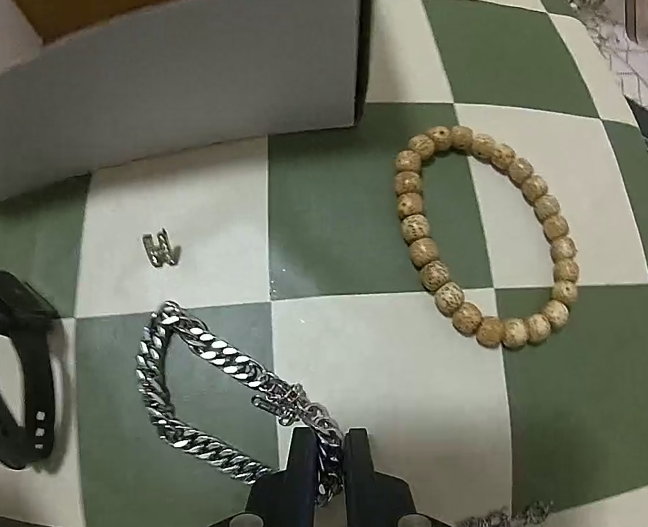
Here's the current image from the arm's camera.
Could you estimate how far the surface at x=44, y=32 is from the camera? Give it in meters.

0.187 m

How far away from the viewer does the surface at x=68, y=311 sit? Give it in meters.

0.139 m

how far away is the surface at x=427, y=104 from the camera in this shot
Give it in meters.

0.162 m

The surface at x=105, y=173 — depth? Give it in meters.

0.158 m

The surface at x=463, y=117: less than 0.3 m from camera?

yep

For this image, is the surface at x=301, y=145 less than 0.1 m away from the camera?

nope

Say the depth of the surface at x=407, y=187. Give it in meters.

0.143 m

